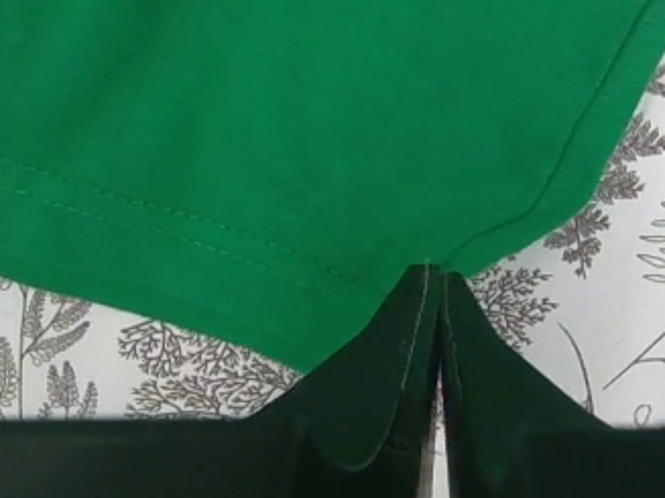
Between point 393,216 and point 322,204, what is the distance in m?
0.02

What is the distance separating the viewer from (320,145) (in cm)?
17.4

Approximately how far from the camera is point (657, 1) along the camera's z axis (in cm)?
15.8

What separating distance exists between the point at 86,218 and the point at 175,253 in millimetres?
21

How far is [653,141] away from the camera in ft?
0.57

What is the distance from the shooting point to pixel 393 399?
0.09 metres

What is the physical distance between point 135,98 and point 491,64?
76mm

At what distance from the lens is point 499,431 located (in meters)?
0.07

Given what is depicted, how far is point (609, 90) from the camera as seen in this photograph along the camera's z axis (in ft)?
0.54

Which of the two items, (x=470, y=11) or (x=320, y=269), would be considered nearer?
(x=470, y=11)

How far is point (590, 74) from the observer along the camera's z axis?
0.17m

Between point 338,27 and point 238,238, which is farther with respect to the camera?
point 238,238

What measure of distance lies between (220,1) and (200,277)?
0.06 m

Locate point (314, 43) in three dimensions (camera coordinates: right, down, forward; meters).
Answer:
(-0.004, -0.043, 0.167)

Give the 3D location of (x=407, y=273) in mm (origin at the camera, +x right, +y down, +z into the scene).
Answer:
(14, 4, 143)

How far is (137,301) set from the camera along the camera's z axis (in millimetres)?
193

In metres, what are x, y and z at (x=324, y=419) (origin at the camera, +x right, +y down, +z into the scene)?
(-0.001, 0.017, 0.081)

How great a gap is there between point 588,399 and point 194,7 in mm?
132

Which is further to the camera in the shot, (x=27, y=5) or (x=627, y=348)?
(x=627, y=348)

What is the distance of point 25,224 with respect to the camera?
187 mm

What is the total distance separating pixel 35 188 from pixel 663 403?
6.26 inches
